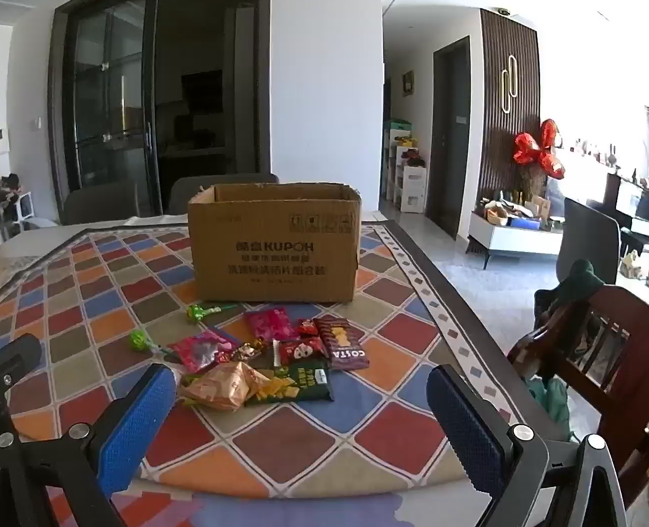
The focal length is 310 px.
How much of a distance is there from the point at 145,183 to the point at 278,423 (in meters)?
1.908

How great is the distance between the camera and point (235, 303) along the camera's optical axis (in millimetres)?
438

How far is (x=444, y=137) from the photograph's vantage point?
3311 millimetres

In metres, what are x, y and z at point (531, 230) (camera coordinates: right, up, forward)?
(1.770, 0.290, 2.186)

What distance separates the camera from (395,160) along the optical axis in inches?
154.00

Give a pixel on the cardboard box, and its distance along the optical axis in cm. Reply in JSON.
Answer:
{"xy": [274, 245], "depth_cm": 40.0}

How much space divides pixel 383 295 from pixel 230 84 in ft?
5.636

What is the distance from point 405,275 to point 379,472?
1.253 feet

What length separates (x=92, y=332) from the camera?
342 millimetres

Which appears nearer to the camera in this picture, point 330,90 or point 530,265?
point 330,90

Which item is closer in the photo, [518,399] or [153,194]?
[518,399]

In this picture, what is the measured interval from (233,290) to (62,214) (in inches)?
81.09

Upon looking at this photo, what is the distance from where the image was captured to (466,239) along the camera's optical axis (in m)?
2.727

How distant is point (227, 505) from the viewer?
0.170 meters

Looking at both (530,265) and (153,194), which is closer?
(153,194)

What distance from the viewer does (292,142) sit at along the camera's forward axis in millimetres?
1537

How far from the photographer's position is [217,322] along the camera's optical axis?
0.393m

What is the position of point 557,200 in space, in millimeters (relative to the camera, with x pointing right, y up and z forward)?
(2337, 638, 2371)
